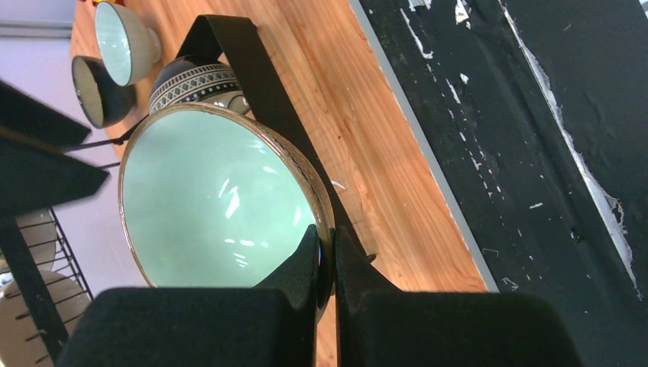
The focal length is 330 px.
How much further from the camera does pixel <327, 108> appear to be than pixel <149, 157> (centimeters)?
16.9 cm
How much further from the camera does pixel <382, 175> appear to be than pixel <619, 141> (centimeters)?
11.9 cm
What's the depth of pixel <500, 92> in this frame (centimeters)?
22.6 cm
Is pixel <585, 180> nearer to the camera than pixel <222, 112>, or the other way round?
pixel <222, 112>
